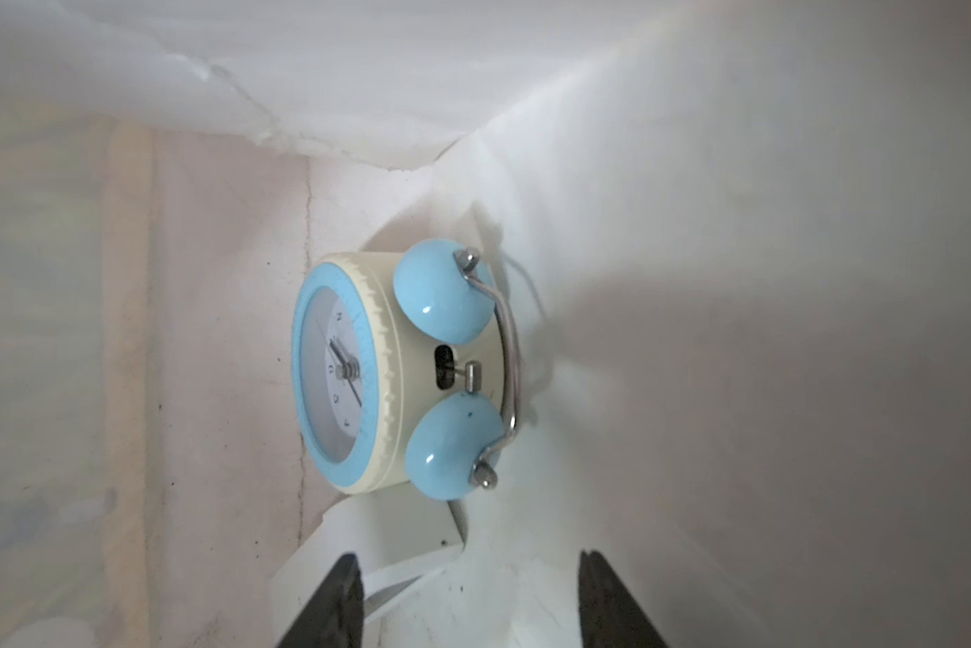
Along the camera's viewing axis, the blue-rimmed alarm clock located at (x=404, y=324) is 144mm out.
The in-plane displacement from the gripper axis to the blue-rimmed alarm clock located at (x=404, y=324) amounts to 20mm left and 22mm up.
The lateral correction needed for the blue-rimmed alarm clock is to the left.
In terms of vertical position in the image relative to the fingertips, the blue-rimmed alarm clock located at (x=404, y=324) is further up.
